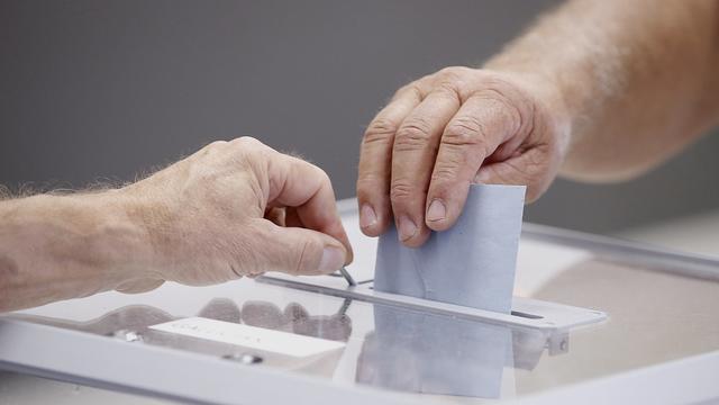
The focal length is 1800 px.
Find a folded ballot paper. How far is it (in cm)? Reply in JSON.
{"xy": [461, 254], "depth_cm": 102.2}
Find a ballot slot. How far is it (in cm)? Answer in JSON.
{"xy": [516, 317], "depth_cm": 100.8}
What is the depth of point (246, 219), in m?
1.025
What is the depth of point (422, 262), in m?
1.046
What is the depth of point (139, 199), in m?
1.017
